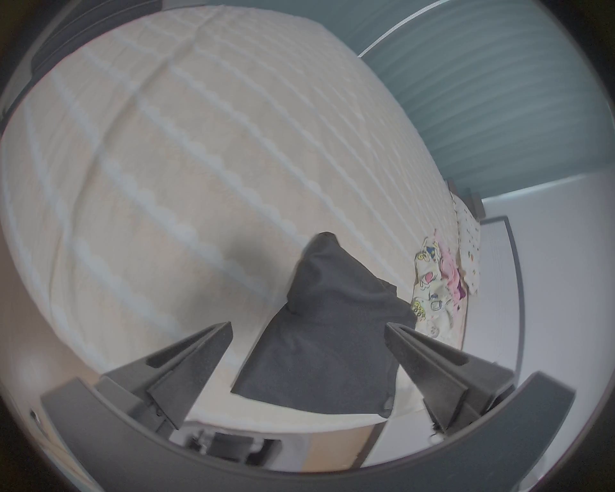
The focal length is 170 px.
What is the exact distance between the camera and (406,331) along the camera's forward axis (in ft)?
0.24

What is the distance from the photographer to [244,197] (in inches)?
6.82

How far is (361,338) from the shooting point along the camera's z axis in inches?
8.58

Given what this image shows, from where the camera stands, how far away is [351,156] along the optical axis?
299 millimetres

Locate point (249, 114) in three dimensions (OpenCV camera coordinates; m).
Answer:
(-0.079, -0.182, 0.186)

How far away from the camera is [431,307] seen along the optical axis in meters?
0.33

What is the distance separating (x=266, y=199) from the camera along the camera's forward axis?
0.618 ft

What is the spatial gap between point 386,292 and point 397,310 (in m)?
0.06

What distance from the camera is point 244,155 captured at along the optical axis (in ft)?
0.58

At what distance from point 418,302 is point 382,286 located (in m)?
0.19

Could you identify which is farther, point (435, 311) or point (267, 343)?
point (435, 311)

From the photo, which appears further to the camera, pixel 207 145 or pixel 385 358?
pixel 385 358

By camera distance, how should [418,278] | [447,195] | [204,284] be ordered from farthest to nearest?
[447,195]
[418,278]
[204,284]

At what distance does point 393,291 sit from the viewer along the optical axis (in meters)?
0.29

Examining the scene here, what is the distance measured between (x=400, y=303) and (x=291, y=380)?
8.88 inches

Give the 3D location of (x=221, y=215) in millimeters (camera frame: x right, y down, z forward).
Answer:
(-86, -31, 157)

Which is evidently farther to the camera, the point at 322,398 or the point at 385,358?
the point at 385,358

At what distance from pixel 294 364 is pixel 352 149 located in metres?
0.38

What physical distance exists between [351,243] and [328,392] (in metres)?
0.22

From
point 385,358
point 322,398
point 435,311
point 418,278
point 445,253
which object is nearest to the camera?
point 322,398

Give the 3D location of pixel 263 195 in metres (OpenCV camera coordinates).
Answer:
(-0.050, -0.058, 0.187)

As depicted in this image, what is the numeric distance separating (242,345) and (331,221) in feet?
0.64

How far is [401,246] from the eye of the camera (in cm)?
36.1
